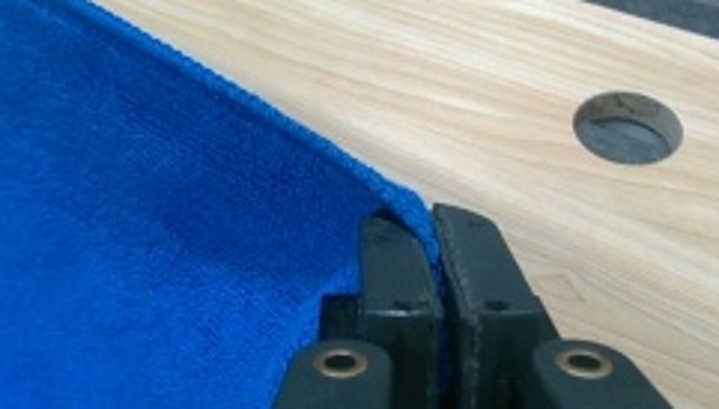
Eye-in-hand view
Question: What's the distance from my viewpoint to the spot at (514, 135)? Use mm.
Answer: 313

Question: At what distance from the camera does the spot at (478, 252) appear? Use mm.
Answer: 94

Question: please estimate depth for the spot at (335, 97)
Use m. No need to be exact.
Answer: 0.34

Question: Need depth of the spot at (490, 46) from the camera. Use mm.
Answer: 358

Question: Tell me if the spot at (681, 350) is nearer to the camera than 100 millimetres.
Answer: No.

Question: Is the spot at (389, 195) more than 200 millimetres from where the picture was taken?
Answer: No.

